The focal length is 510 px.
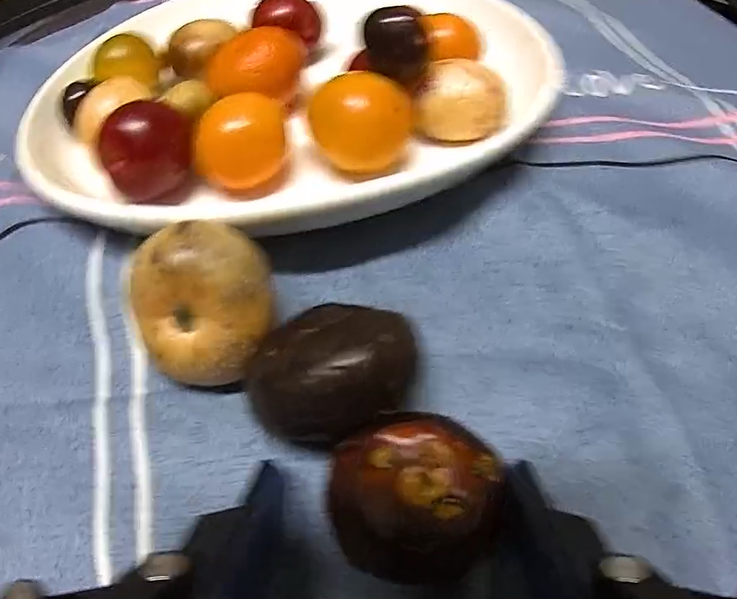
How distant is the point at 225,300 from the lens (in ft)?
0.399

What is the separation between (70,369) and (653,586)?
0.168m

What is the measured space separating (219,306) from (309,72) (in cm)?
17.1

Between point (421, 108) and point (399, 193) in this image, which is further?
point (421, 108)

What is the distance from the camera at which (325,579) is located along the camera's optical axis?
106mm

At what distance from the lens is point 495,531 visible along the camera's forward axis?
102 millimetres

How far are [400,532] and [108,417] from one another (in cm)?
9.4

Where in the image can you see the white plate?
[524,92]

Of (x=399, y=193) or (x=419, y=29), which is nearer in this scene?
(x=399, y=193)

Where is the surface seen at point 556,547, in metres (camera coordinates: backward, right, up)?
(-0.077, 0.033, -0.044)

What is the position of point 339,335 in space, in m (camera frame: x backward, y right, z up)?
(-0.110, -0.006, -0.008)

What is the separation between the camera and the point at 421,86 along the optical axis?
181 millimetres

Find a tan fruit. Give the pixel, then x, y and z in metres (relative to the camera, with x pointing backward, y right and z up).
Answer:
(201, 301), at (-0.121, -0.042, 0.000)

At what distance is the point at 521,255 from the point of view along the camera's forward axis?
0.167 metres

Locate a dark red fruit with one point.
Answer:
(417, 499)

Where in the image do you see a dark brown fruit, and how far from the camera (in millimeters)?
(333, 384), 106 millimeters

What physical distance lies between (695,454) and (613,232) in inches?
3.39

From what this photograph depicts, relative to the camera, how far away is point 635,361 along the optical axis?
0.140m

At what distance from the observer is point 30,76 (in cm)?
29.5

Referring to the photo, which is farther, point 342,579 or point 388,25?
point 388,25

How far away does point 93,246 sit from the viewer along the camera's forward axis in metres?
0.165
